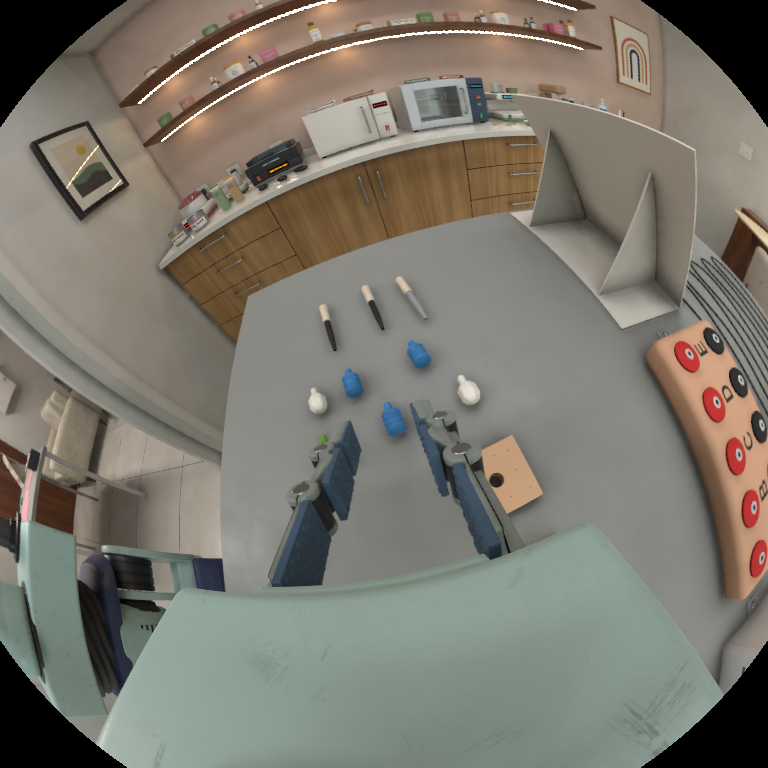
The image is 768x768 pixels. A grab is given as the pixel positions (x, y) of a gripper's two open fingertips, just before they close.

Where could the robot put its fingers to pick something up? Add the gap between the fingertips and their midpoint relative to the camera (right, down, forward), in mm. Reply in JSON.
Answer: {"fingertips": [[447, 396], [488, 388]], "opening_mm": 38, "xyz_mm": [75, 8, 242]}

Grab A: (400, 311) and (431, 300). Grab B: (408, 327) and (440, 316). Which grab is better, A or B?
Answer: A

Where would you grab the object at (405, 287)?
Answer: [[400, 304], [423, 295]]

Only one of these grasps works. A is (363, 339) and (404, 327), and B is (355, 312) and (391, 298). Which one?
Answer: B

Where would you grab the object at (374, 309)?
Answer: [[362, 313], [386, 303]]

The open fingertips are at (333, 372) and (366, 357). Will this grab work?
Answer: No

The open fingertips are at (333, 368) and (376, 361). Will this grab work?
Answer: No

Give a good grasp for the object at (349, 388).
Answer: [[337, 394], [373, 380]]

